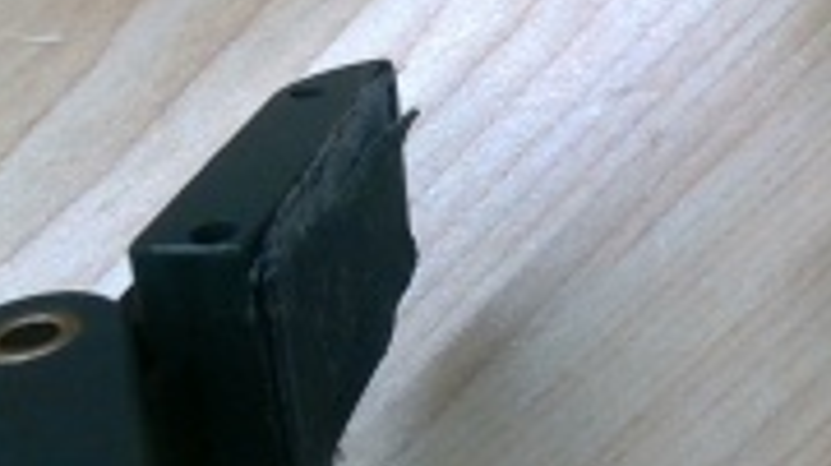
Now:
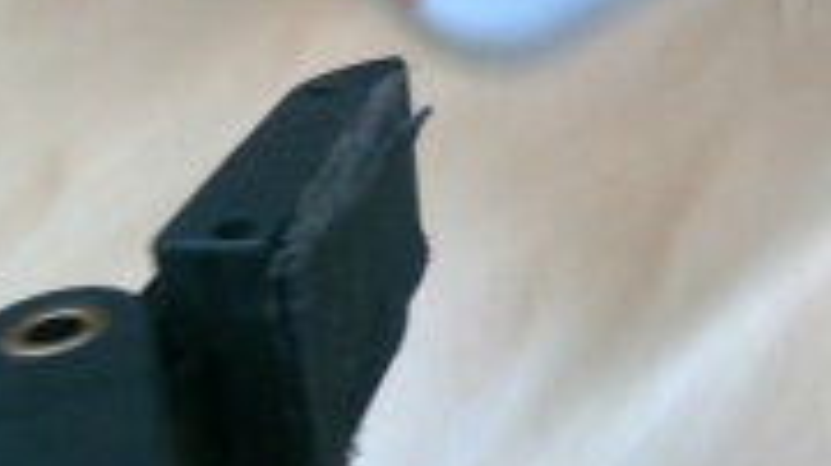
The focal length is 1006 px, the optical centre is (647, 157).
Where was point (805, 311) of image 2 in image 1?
[577, 19]
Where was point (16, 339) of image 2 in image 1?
on the gripper
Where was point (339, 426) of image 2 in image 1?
on the gripper
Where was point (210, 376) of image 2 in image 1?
on the gripper
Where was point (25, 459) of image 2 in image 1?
on the gripper
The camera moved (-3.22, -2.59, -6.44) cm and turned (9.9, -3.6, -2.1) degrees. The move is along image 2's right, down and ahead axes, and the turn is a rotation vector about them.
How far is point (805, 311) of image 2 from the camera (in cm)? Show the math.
In image 1: (577, 19)
Lens distortion: small
Corrected for the turn = (577, 19) rotated by (-9.9, 3.6, 2.1) degrees = (643, 193)
Parallax in x = 643 - 805 = -162 px
Pixels from centre = 643 - 647 = -4 px
Depth = (focal length * move right - pixels from centre * move ahead) / parallax = (1006 * (-3.22) - (-4) * (-6.44)) / (-162) = (-3239.32 - 25.76) / (-162) = -3265.08 / (-162) = 20.2 cm
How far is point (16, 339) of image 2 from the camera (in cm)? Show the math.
In image 1: it moves with the camera, so can't triangulate
Depth ~ 6.9 cm
